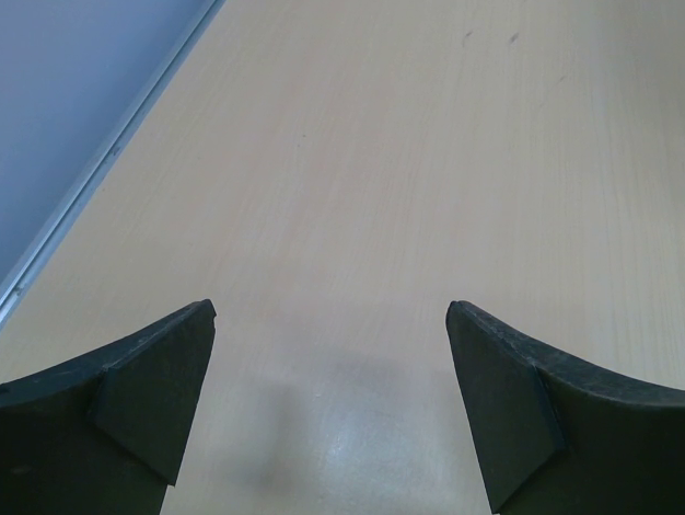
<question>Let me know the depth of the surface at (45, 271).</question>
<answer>25.3 cm</answer>
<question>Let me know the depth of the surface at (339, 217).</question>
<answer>24.1 cm</answer>
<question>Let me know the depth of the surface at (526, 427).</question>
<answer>8.7 cm</answer>
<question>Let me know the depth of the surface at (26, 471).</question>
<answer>6.5 cm</answer>
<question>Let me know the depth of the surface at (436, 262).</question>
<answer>21.8 cm</answer>
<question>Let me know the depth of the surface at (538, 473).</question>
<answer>8.1 cm</answer>
